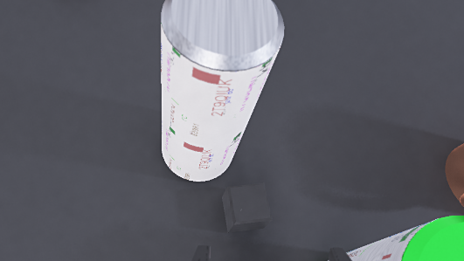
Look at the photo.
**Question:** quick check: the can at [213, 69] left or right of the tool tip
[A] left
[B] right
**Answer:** [A]

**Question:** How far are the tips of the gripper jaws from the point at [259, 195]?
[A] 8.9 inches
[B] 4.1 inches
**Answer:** [B]

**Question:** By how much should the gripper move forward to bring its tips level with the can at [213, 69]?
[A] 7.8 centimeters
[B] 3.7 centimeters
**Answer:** [B]

